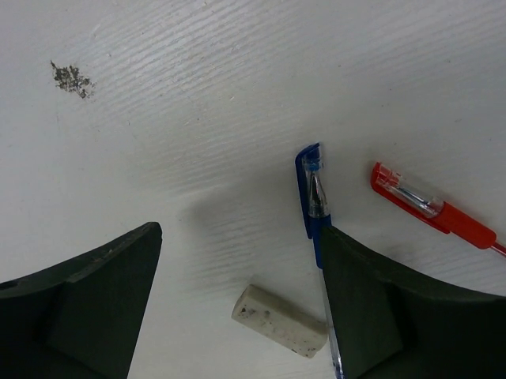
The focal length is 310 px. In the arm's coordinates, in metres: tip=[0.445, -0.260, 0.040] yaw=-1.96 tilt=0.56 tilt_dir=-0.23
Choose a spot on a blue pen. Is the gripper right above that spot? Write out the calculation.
Blue pen: pixel (308, 159)
Spot straight below the gripper: (242, 216)
Error right in the image ≈ 0.032 m
Error up in the image ≈ 0.033 m
Image right, in the arm's axes = (cos(yaw), sin(yaw)) = (cos(-1.96), sin(-1.96)) = (-0.379, -0.925)
Image up, in the arm's axes = (-sin(yaw), cos(yaw)) = (0.925, -0.379)
Move = error right × image right + error up × image up = 0.032 × (-0.379, -0.925) + 0.033 × (0.925, -0.379) = (0.018, -0.042) m
Goal = tip + move = (0.445, -0.260) + (0.018, -0.042) = (0.463, -0.302) m
Length of the move = √(0.018² + (-0.042)²) = 0.046 m
Lined up (within 0.02 m)? 0.046 ≥ 0.02, so no
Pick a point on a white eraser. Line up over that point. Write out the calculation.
White eraser: pixel (261, 311)
Spot straight below the gripper: (242, 216)
Error right in the image ≈ 0.011 m
Error up in the image ≈ -0.056 m
Image right, in the arm's axes = (cos(yaw), sin(yaw)) = (cos(-1.96), sin(-1.96)) = (-0.379, -0.925)
Image up, in the arm's axes = (-sin(yaw), cos(yaw)) = (0.925, -0.379)
Move = error right × image right + error up × image up = 0.011 × (-0.379, -0.925) + (-0.056) × (0.925, -0.379) = (-0.056, 0.011) m
Goal = tip + move = (0.445, -0.260) + (-0.056, 0.011) = (0.389, -0.249) m
Length of the move = √((-0.056)² + 0.011²) = 0.057 m
Lined up before moving (within 0.02 m)? 0.057 ≥ 0.02, so no
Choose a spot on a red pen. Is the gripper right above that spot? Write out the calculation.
Red pen: pixel (438, 213)
Spot straight below the gripper: (242, 216)
Error right in the image ≈ 0.092 m
Error up in the image ≈ 0.011 m
Image right, in the arm's axes = (cos(yaw), sin(yaw)) = (cos(-1.96), sin(-1.96)) = (-0.379, -0.925)
Image up, in the arm's axes = (-sin(yaw), cos(yaw)) = (0.925, -0.379)
Move = error right × image right + error up × image up = 0.092 × (-0.379, -0.925) + 0.011 × (0.925, -0.379) = (-0.025, -0.089) m
Goal = tip + move = (0.445, -0.260) + (-0.025, -0.089) = (0.420, -0.349) m
Length of the move = √((-0.025)² + (-0.089)²) = 0.092 m
Lined up (within 0.02 m)? 0.092 ≥ 0.02, so no
